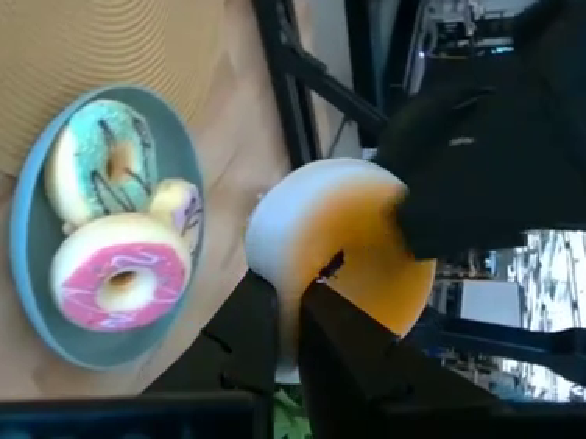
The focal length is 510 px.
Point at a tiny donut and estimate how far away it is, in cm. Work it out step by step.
Location: (120, 271)
Opposite edges: (52, 272), (190, 272)
Span in the image = 190 − 52 = 138 px
True span ≈ 8.6 cm
Depth = focal length × true span / span in the image = 510 × 8.6 / 138 = 31.8 cm
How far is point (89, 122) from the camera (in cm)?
30.4
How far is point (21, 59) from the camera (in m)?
0.32
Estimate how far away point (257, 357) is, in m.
0.07
